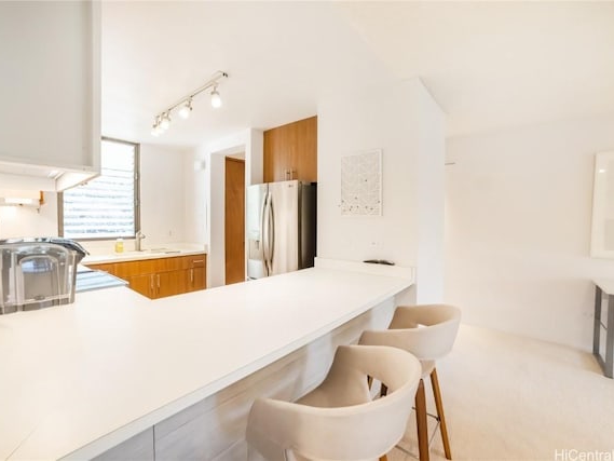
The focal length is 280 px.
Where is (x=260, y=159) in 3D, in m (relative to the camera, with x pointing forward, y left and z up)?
(3.48, 0.59, 0.89)

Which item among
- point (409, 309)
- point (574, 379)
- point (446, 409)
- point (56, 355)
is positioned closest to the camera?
point (56, 355)

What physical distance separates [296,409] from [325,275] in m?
1.46

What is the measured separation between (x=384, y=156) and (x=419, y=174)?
12.6 inches

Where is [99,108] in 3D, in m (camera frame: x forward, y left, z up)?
(0.78, 0.59, 0.35)

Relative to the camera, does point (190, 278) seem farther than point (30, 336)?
Yes

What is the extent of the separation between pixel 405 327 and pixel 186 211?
155 inches

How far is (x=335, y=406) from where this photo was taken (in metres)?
1.11

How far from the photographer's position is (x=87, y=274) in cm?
200

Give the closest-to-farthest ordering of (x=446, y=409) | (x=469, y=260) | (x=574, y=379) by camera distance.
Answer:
(x=446, y=409)
(x=574, y=379)
(x=469, y=260)

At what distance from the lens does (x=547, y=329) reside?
3205 mm

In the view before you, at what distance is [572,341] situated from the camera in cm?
308

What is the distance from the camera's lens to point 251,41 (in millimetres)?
1717

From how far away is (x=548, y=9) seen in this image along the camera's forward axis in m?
1.46

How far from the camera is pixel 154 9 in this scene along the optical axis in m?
1.43

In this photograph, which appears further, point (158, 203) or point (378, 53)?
point (158, 203)

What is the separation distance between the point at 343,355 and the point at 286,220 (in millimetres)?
1712

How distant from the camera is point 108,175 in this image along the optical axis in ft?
12.2

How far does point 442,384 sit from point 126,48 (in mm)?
3375

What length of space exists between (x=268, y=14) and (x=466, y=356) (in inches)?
130

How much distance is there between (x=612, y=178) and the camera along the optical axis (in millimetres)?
2863

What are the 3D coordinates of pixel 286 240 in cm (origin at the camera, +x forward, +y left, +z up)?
(281, 21, -10)

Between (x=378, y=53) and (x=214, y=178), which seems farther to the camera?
(x=214, y=178)
